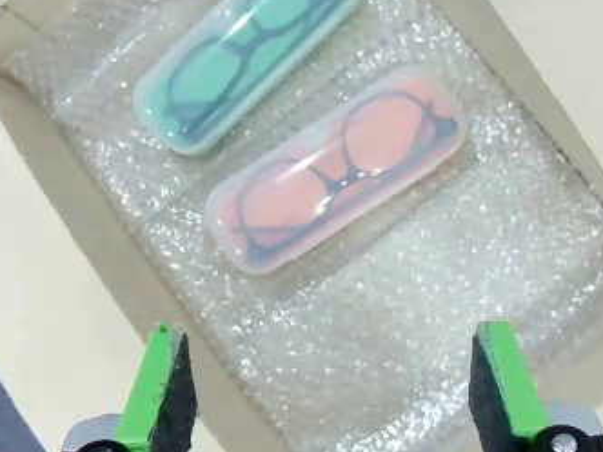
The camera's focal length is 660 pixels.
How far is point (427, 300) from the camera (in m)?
0.397
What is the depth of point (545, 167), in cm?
39.6
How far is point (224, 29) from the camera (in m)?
0.434
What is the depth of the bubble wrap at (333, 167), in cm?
42.8
